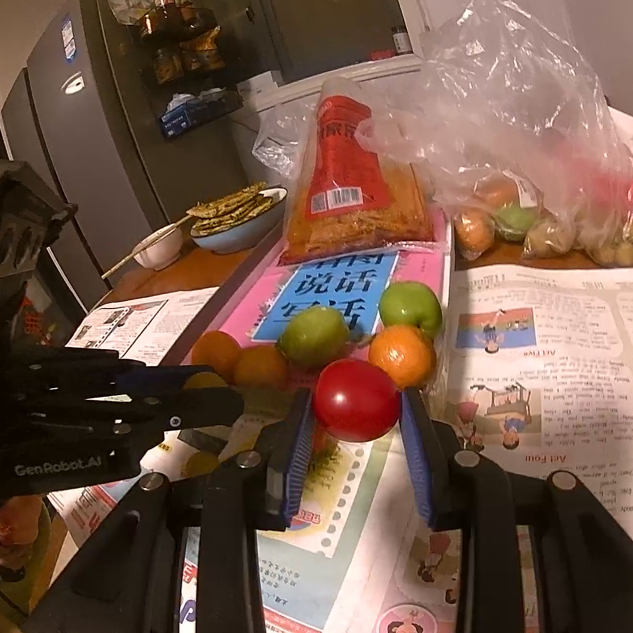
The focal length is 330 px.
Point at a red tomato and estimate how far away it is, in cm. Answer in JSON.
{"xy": [355, 400], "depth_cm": 10.6}
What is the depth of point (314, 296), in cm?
31.1
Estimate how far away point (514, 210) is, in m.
0.293
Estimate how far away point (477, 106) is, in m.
0.238
